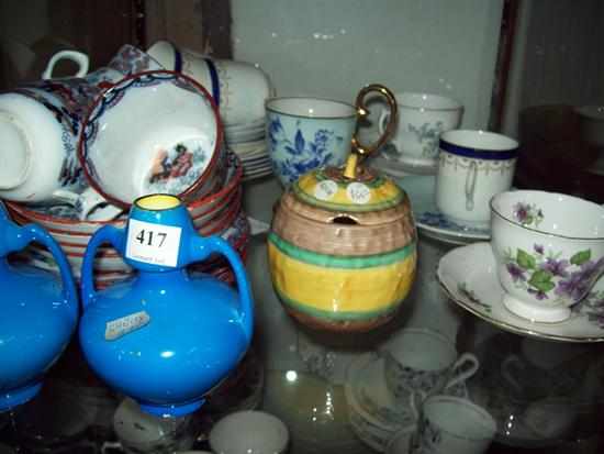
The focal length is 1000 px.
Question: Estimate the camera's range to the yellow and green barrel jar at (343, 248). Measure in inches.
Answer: 23.4 inches

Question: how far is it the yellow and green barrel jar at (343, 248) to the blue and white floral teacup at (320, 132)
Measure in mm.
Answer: 164 millimeters

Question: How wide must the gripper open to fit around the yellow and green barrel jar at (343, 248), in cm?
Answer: 8.9 centimeters

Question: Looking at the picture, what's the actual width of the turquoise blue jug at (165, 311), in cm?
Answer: 9.6 centimeters

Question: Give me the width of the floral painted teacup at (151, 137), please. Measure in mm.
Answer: 89 millimeters

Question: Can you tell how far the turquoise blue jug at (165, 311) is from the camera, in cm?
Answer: 56.9 centimeters

